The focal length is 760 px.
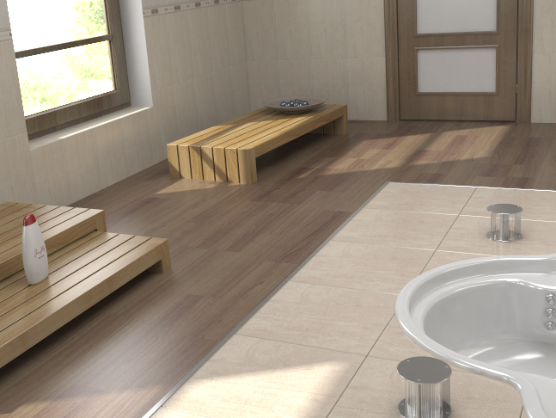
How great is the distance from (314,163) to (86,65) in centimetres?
162

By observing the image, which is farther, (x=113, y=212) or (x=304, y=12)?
(x=304, y=12)

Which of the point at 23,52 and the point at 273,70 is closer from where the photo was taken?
the point at 23,52

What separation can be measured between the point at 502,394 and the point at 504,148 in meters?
3.02

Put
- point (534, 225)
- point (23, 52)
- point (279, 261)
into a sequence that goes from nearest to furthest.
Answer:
point (279, 261), point (534, 225), point (23, 52)

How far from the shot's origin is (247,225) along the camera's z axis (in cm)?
391

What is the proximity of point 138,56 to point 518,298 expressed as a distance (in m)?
3.07

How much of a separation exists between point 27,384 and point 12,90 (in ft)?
6.54

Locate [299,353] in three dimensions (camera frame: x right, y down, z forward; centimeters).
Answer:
(7, 49, 261)

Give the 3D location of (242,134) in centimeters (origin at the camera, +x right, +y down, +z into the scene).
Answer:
(-23, -49, 501)

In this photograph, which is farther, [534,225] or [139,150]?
[139,150]

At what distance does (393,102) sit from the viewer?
609 centimetres

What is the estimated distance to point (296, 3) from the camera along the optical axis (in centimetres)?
616

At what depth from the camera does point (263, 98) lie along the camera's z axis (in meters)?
6.54

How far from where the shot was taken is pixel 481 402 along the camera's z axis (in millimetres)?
2285

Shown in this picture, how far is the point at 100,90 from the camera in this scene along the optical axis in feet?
16.3

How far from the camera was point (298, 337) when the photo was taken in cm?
272

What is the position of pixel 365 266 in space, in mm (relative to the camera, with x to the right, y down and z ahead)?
(372, 243, 3308)

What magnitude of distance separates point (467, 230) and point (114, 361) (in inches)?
72.2

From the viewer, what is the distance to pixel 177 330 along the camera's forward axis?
282cm

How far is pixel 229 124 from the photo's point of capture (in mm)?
5362

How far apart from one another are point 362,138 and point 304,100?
21.5 inches

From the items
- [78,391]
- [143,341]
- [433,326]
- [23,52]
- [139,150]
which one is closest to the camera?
[78,391]
